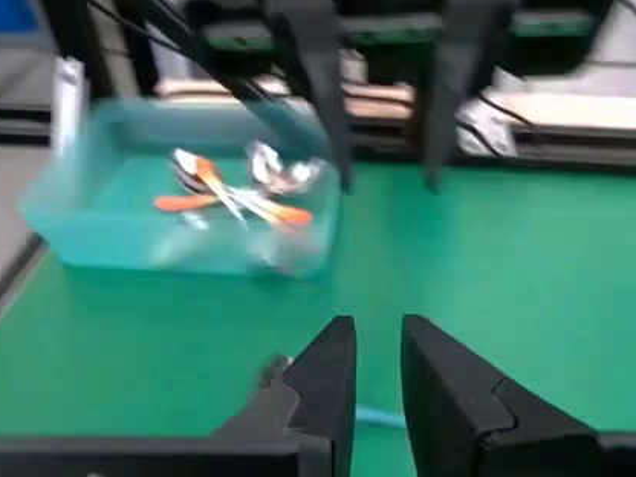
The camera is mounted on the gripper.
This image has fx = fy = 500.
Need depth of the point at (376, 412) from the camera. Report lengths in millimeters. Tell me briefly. In this image, the depth of the point at (376, 412) is roughly 334 millimeters.
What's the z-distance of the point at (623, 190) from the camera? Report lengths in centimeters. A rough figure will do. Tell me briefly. The point at (623, 190) sits 52 centimeters from the camera.
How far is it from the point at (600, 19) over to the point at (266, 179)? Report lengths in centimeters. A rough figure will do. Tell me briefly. Between the point at (600, 19) and the point at (266, 179), the distance is 34 centimeters.
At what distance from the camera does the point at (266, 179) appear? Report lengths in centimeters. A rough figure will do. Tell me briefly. The distance between the lens and the point at (266, 179) is 51 centimeters.
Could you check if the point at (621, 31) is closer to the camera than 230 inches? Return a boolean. true
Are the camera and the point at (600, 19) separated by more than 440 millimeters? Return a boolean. false
